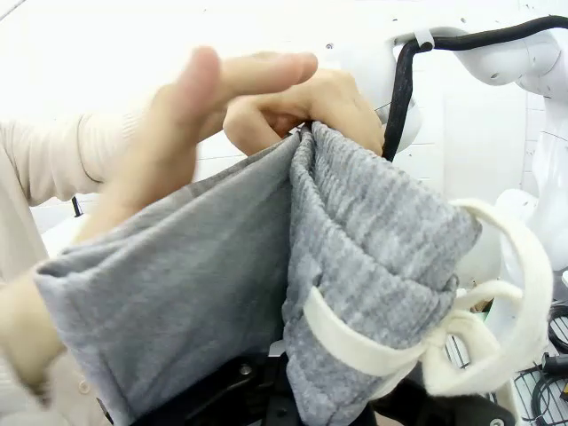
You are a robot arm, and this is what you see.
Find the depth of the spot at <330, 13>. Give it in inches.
The depth is 53.4 in.
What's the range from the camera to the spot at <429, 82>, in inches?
Depth: 54.2 in.
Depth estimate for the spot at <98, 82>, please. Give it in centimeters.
160.2 cm from the camera.
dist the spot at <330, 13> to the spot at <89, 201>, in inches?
Looks like 74.5 in.
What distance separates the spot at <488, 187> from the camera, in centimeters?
150.9 cm from the camera.
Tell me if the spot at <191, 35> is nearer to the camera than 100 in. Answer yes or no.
Yes
